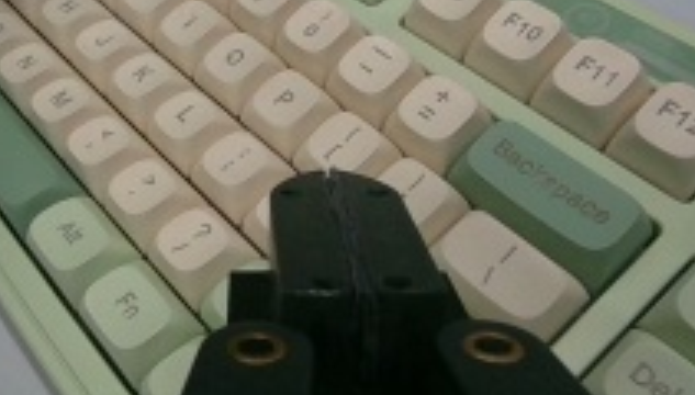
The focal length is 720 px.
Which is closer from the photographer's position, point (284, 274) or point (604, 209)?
point (284, 274)

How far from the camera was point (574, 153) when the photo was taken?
15.2 cm

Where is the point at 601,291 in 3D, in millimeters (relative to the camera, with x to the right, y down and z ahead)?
(46, 17, 139)

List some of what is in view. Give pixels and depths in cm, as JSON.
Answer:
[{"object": "keyboard", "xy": [228, 37], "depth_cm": 17.4}]

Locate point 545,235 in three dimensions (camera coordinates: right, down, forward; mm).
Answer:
(36, 7, 138)

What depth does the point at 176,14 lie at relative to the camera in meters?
0.18

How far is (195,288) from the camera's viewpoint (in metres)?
0.14

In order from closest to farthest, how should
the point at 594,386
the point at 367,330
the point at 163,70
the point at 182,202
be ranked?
the point at 367,330
the point at 594,386
the point at 182,202
the point at 163,70

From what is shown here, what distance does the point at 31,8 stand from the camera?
7.58 inches

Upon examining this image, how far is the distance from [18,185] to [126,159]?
0.03 m

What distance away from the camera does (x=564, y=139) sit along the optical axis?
0.15 meters

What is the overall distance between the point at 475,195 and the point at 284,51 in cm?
6.0

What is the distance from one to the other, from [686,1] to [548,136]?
0.09 m

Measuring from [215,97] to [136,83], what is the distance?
0.02 meters

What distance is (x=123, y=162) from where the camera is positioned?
15.8 cm

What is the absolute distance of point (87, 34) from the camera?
181 mm

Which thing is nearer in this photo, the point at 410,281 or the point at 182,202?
the point at 410,281

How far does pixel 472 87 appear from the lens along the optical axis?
163 millimetres
